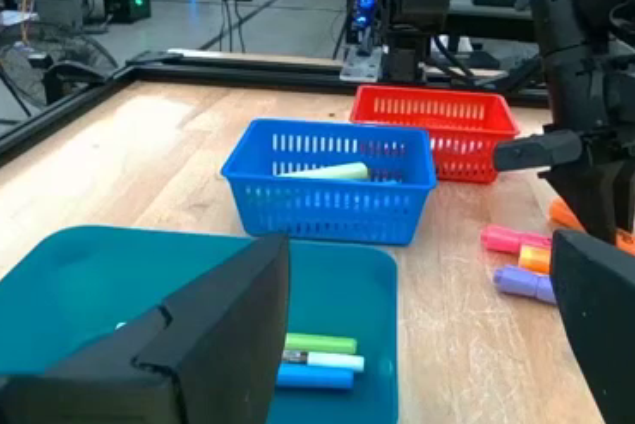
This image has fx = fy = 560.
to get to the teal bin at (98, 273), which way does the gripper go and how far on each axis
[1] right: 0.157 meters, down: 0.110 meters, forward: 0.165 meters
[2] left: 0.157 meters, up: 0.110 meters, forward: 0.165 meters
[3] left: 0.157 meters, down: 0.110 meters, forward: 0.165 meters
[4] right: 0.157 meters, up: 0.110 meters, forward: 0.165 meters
[3]
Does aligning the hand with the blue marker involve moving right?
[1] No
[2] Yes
[1]
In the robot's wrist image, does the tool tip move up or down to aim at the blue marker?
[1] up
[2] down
[2]
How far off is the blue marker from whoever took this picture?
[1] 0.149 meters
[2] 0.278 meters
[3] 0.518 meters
[2]
